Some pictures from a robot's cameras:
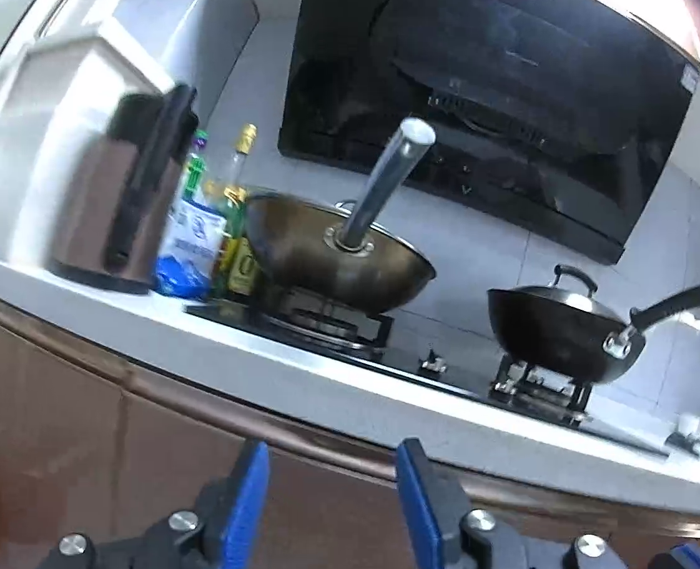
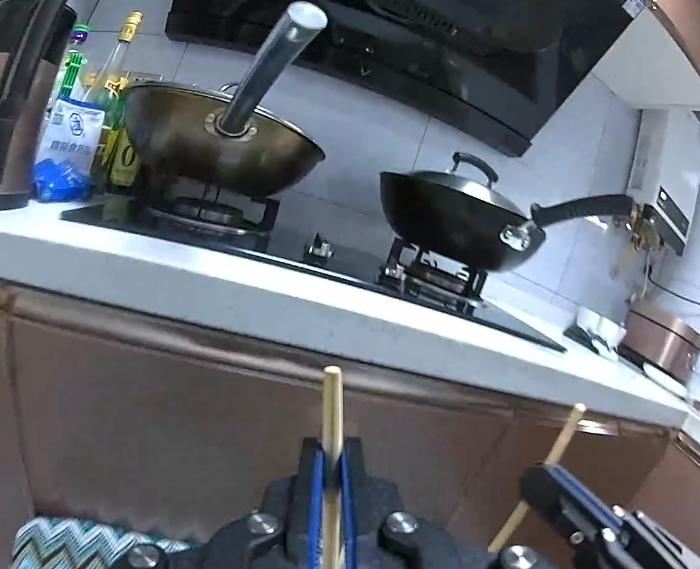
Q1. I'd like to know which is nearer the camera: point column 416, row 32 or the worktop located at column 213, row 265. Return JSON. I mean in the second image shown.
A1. {"estimate": "worktop located at column 213, row 265"}

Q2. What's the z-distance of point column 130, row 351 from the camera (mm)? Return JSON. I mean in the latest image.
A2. {"estimate_mm": 295}

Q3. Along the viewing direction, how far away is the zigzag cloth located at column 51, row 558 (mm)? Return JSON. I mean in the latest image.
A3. {"estimate_mm": 241}

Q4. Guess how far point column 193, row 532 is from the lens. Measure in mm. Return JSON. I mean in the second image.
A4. {"estimate_mm": 365}

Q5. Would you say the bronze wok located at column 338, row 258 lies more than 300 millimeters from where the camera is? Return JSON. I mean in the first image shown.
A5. {"estimate": true}

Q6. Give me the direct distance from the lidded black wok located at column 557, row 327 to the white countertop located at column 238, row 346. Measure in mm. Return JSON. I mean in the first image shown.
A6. {"estimate_mm": 464}

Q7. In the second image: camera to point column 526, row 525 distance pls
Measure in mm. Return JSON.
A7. {"estimate_mm": 512}

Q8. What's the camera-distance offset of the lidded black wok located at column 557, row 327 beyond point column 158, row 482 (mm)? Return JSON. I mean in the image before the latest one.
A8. {"estimate_mm": 207}

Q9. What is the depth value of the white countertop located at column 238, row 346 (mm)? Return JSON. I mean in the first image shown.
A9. {"estimate_mm": 321}

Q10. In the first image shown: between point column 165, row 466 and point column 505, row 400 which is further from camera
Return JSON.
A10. {"estimate": "point column 505, row 400"}

